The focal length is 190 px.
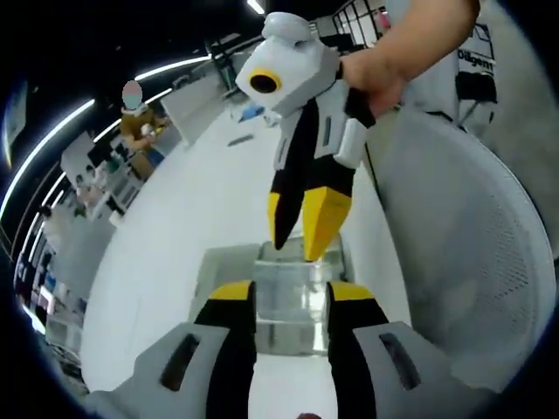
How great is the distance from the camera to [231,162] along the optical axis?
2.000 feet

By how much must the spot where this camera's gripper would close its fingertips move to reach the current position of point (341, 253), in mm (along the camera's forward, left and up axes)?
(97, -71, -12)

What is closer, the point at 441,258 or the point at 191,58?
the point at 441,258

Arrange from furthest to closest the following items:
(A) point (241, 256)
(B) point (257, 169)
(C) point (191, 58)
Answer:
(C) point (191, 58)
(B) point (257, 169)
(A) point (241, 256)

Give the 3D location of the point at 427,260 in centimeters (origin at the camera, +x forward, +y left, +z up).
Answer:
(19.9, -19.9, -8.1)

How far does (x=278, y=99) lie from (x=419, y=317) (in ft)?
1.028

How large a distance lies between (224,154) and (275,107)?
1.965 ft

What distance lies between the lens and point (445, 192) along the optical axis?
17.9cm

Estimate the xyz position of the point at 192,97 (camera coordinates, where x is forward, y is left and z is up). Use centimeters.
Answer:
(104.8, 68.7, 76.8)

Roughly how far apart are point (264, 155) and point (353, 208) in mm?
344

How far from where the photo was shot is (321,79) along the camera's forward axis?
114mm

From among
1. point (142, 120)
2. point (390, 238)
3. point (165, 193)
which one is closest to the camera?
point (390, 238)

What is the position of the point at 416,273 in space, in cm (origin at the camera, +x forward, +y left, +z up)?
(21.1, -18.9, -10.3)

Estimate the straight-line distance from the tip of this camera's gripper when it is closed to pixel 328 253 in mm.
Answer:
122

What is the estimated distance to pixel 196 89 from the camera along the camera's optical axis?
1.106 meters

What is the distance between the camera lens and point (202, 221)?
44.3cm

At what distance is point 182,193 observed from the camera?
0.601 meters

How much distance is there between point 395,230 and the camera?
10.76 inches

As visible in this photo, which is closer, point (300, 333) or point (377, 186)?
point (300, 333)

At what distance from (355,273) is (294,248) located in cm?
9.7

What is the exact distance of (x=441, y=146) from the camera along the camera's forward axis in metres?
0.173

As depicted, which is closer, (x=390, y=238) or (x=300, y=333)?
(x=300, y=333)

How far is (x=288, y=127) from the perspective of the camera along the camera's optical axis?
6.71 inches

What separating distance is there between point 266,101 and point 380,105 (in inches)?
4.53

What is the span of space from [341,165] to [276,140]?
53.8cm

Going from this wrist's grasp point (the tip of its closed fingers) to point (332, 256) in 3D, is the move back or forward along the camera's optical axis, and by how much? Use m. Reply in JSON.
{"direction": "forward", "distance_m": 0.102}

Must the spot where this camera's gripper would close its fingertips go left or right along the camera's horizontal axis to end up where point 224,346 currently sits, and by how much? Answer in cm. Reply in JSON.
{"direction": "left", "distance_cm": 2.0}
